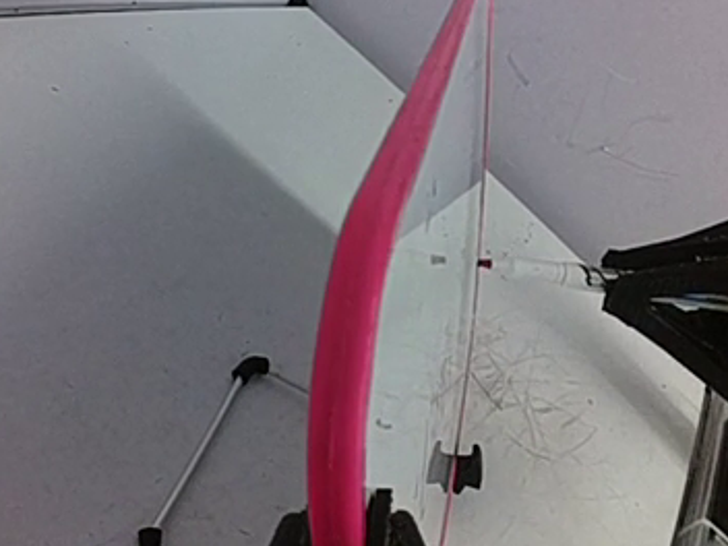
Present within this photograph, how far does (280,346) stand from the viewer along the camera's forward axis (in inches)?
18.25

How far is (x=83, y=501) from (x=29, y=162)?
244mm

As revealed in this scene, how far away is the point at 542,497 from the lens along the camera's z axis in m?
0.493

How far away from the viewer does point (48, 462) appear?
1.046ft

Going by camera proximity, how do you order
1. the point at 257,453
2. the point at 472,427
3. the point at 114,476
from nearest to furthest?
the point at 114,476 < the point at 257,453 < the point at 472,427

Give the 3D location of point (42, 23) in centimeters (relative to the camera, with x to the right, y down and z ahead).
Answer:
(-28.7, -21.4, 55.2)

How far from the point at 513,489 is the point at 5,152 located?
16.74 inches

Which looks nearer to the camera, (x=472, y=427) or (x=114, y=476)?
(x=114, y=476)

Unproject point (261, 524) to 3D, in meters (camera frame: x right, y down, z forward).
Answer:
(-0.054, 0.137, 0.364)

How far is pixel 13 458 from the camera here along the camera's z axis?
30.9 centimetres

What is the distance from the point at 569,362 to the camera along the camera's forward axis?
638mm

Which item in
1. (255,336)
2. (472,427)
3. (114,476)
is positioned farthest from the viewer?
(472,427)

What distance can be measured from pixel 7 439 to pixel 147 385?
9.2cm

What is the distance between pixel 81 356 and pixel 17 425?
6.0 centimetres

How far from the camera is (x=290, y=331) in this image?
477 millimetres

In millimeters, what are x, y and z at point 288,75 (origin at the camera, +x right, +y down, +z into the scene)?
(-82, -212, 734)

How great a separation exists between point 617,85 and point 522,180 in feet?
0.548

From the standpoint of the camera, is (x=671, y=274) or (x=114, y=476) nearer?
(x=671, y=274)

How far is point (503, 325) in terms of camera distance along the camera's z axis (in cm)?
62.2

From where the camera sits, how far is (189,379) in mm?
403

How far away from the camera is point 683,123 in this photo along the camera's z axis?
735mm

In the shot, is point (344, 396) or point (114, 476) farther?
point (114, 476)

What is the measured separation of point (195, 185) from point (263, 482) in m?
0.245
